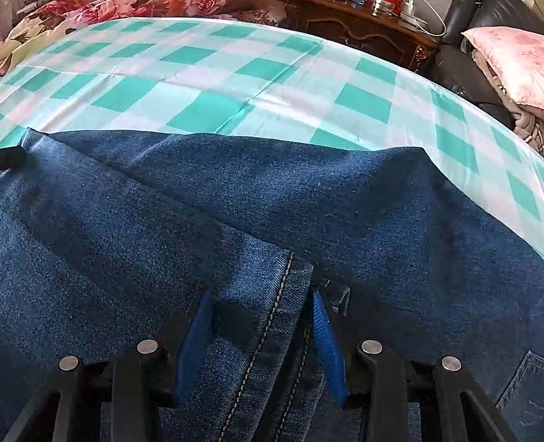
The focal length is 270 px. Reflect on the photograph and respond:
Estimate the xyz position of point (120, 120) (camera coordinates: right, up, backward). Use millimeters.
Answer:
(-134, 91, -204)

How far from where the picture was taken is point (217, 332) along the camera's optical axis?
105 mm

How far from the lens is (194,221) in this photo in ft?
0.437

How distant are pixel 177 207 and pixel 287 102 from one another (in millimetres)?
153

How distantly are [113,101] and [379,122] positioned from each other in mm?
263

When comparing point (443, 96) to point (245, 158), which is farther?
point (443, 96)

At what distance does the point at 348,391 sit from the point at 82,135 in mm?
236

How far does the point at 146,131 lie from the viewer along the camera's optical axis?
17.5 cm

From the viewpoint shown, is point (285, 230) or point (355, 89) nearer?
point (285, 230)

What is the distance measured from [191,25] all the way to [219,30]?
0.071 metres

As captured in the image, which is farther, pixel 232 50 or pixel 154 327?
pixel 232 50

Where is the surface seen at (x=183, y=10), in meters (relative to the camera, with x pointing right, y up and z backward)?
(-0.268, 0.667, -0.636)

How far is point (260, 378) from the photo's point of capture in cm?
9.6

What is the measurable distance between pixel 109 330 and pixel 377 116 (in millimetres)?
272

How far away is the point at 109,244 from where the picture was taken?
12.2 cm

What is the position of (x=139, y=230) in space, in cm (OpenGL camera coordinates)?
(-6.7, -0.5, -12.7)

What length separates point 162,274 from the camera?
0.117 m

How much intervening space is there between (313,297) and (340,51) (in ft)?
1.209

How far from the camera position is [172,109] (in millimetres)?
215

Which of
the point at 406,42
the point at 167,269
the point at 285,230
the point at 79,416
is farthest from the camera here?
the point at 406,42

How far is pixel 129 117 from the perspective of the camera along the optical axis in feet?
0.677

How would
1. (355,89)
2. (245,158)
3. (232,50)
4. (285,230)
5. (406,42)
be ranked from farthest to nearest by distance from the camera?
(406,42) → (232,50) → (355,89) → (245,158) → (285,230)

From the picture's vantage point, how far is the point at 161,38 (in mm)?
332
